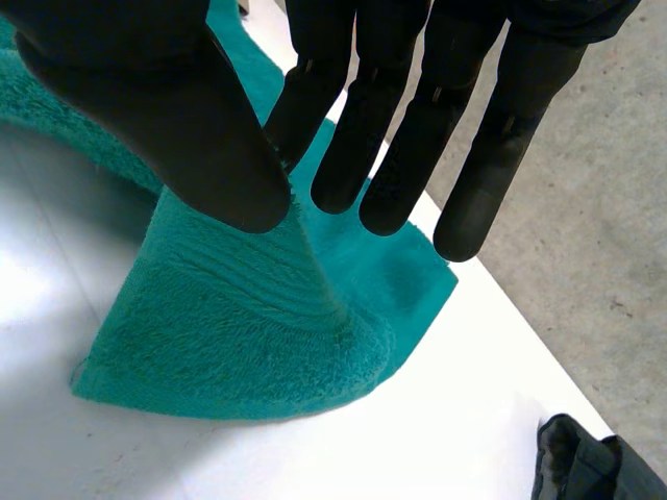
Operator: Please compare the spot at pixel (549, 239) and the spot at pixel (508, 388) and say which is nearer to the camera.
Robot: I'd say the spot at pixel (508, 388).
Operator: Looking at this photo, is the spot at pixel (565, 446) farther from the camera than the spot at pixel (488, 473)?
Robot: Yes.
Operator: what depth is the spot at pixel (631, 99) at
I need it in inches.
Robot: 19.4 in or so.
Operator: Distance from the spot at pixel (592, 100) to the spot at pixel (488, 473)? I need it in inches.
Robot: Just about 18.4 in.
Operator: Tell me the distance from the viewpoint to the spot at pixel (558, 356). I need it in inches.
Robot: I'd estimate 22.7 in.
Operator: Any idea how far the spot at pixel (558, 356) is from the spot at pixel (565, 446)? I need it in inches.
Robot: Around 9.7 in, point to point.
Operator: Along the viewing direction, how far away is the spot at pixel (592, 100)? I need it in inches.
Robot: Roughly 20.3 in from the viewpoint.
